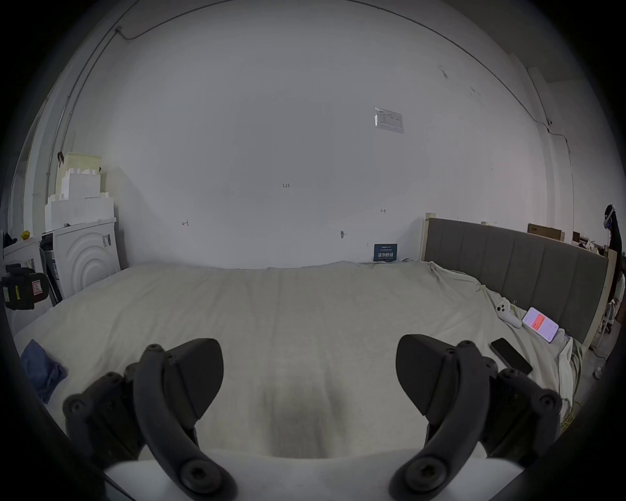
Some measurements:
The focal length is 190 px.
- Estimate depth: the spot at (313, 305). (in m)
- The camera is 0.603 m from the spot at (313, 305).
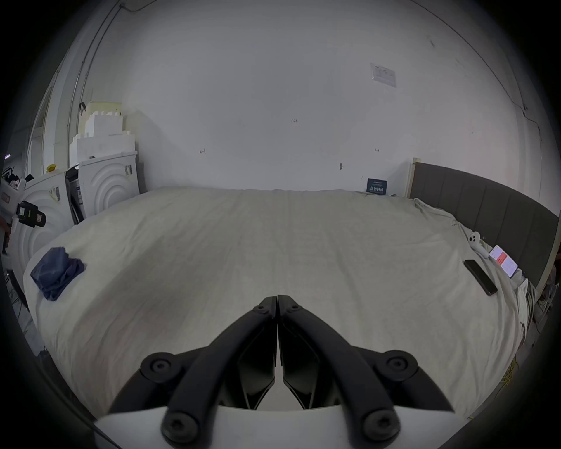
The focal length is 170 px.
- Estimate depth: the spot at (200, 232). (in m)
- The camera is 0.445 m from the spot at (200, 232).
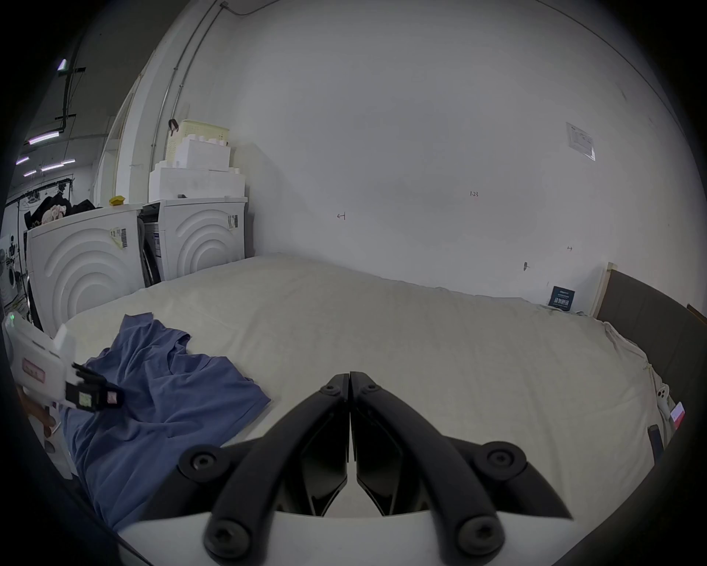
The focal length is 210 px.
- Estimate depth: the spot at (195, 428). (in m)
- The camera is 0.186 m from the spot at (195, 428).
